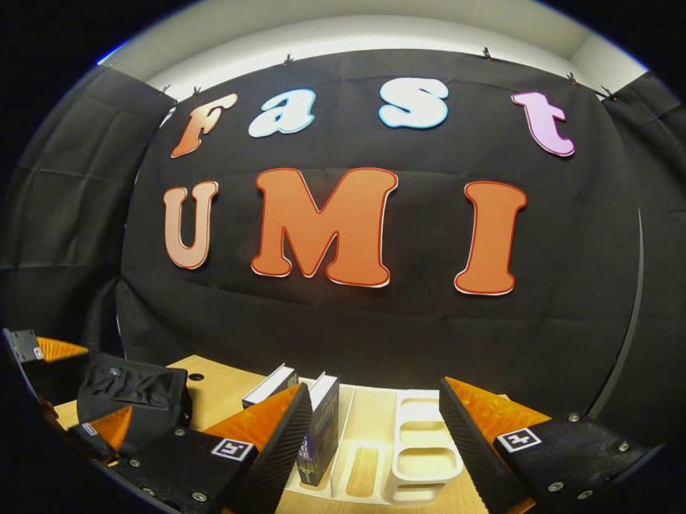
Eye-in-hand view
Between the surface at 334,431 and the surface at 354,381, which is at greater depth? The surface at 354,381
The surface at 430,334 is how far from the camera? 0.568 m
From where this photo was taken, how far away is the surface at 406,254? 0.557 m
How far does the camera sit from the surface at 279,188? 0.611 m
